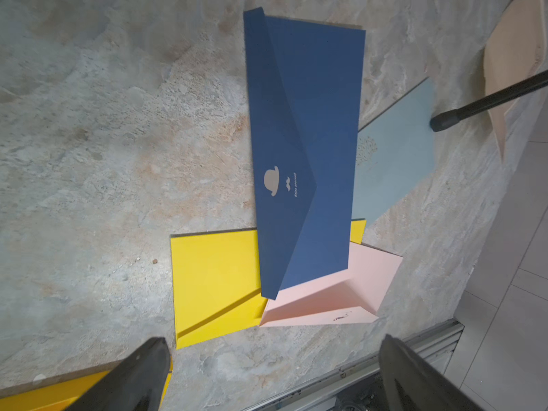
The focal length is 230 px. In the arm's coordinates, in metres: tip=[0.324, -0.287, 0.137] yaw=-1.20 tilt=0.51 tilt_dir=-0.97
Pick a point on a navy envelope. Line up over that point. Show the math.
Navy envelope: pixel (303, 59)
Where the gripper would land: (206, 233)
Gap right in the image ≈ 0.089 m
Gap up in the image ≈ 0.126 m
Image right, in the arm's axes = (cos(yaw), sin(yaw)) = (cos(-1.20), sin(-1.20)) = (0.362, -0.932)
Image up, in the arm's axes = (-sin(yaw), cos(yaw)) = (0.932, 0.362)
Move = gap right · image right + gap up · image up = 0.089 · (0.362, -0.932) + 0.126 · (0.932, 0.362) = (0.150, -0.037) m
Target = tip + move = (0.324, -0.287) + (0.150, -0.037) = (0.474, -0.324) m
Length of the move = √(0.150² + (-0.037)²) = 0.154 m
Lined up to begin with (within 0.02 m)? 0.154 ≥ 0.02, so no
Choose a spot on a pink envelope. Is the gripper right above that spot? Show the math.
Pink envelope: pixel (342, 297)
Where the gripper would land: (206, 233)
Gap right in the image ≈ 0.149 m
Gap up in the image ≈ -0.105 m
Image right, in the arm's axes = (cos(yaw), sin(yaw)) = (cos(-1.20), sin(-1.20)) = (0.362, -0.932)
Image up, in the arm's axes = (-sin(yaw), cos(yaw)) = (0.932, 0.362)
Move = gap right · image right + gap up · image up = 0.149 · (0.362, -0.932) + (-0.105) · (0.932, 0.362) = (-0.044, -0.177) m
Target = tip + move = (0.324, -0.287) + (-0.044, -0.177) = (0.280, -0.464) m
Length of the move = √((-0.044)² + (-0.177)²) = 0.182 m
Lined up (within 0.02 m)? 0.182 ≥ 0.02, so no
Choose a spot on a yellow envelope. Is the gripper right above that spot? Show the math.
Yellow envelope: pixel (216, 287)
Where the gripper would land: (206, 233)
Gap right in the image ≈ 0.004 m
Gap up in the image ≈ -0.053 m
Image right, in the arm's axes = (cos(yaw), sin(yaw)) = (cos(-1.20), sin(-1.20)) = (0.362, -0.932)
Image up, in the arm's axes = (-sin(yaw), cos(yaw)) = (0.932, 0.362)
Move = gap right · image right + gap up · image up = 0.004 · (0.362, -0.932) + (-0.053) · (0.932, 0.362) = (-0.048, -0.023) m
Target = tip + move = (0.324, -0.287) + (-0.048, -0.023) = (0.276, -0.310) m
Length of the move = √((-0.048)² + (-0.023)²) = 0.053 m
Lined up (within 0.02 m)? 0.053 ≥ 0.02, so no
